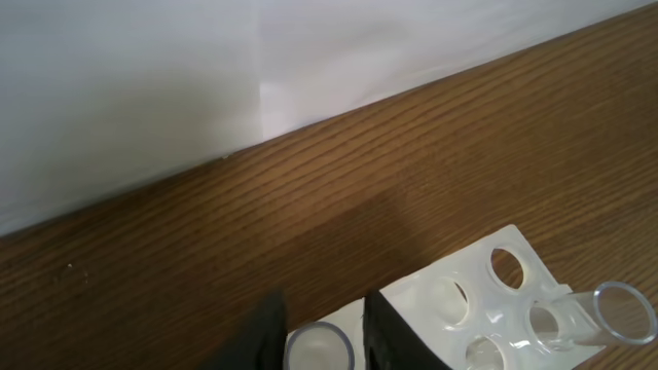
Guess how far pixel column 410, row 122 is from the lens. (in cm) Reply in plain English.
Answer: That's 28.7 centimetres.
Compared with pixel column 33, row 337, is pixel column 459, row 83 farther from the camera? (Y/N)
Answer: Y
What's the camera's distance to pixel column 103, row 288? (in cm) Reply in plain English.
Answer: Maybe 20.4 centimetres.
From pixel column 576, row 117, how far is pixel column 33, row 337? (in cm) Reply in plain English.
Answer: Around 44.6 centimetres.
